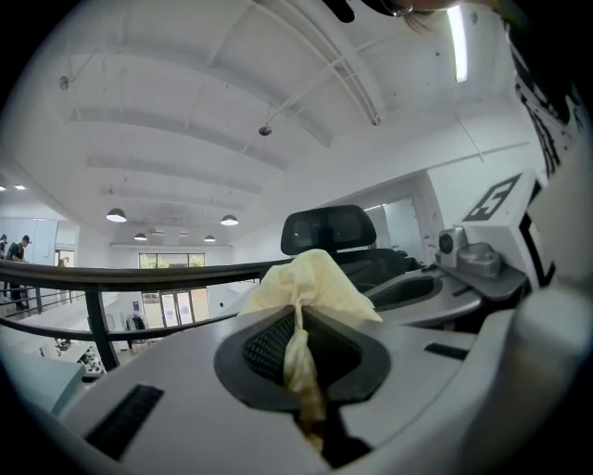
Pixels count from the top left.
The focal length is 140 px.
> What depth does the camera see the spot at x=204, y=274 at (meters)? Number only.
0.478
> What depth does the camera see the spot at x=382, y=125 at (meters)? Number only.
2.050
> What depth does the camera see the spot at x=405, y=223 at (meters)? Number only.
3.459
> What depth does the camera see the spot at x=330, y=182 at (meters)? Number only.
2.990
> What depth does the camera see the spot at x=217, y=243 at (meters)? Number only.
6.313
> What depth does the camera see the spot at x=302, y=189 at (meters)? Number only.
3.569
